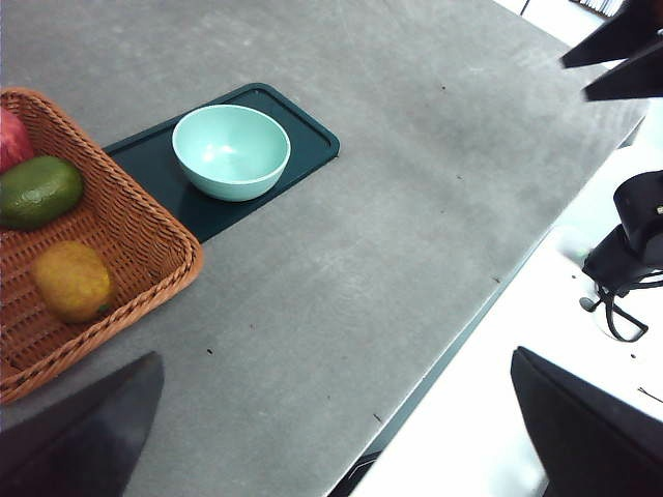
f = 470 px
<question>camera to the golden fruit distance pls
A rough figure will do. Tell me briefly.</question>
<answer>Depth: 370 millimetres.</answer>
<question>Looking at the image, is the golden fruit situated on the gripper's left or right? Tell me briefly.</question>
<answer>Should be left.</answer>
